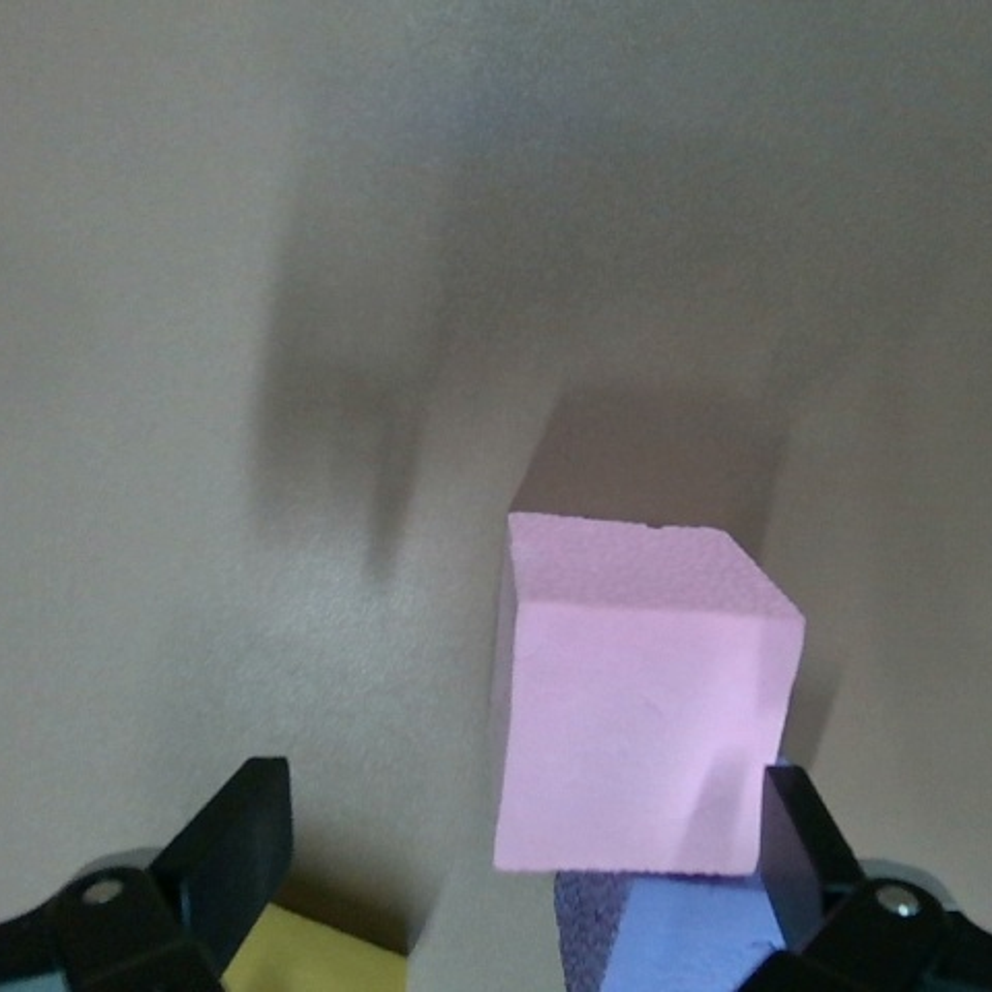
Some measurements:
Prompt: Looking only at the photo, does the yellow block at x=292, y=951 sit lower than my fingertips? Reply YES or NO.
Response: YES

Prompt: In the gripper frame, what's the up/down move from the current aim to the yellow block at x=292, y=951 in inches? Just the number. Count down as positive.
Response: 3

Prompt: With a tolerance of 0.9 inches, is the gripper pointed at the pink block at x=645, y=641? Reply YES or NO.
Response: NO

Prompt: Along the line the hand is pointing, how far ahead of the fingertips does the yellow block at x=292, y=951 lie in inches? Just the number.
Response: 2

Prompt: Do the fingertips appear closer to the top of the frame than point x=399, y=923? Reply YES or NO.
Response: YES

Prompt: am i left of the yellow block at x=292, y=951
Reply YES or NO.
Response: NO

